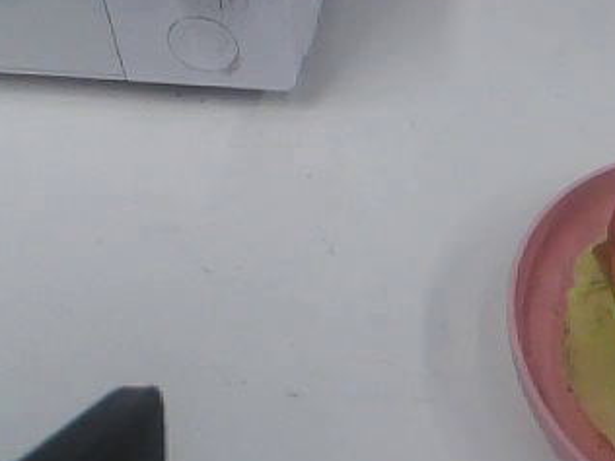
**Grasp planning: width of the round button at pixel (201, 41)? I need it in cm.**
4 centimetres

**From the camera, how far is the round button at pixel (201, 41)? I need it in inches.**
20 inches

